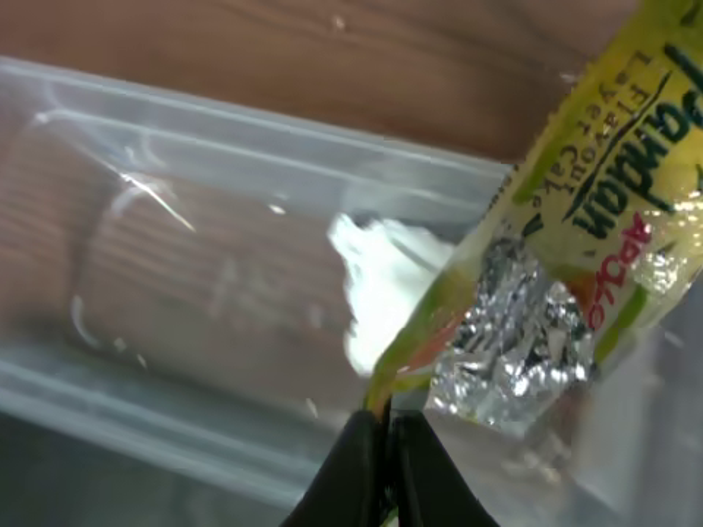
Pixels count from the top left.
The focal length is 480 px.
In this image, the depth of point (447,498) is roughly 0.06 metres.
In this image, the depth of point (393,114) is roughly 0.29 metres.
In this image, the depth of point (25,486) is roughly 0.27 metres.
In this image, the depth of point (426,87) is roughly 0.29 metres.
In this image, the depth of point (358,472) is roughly 0.07 metres.
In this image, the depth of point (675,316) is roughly 0.24 metres.
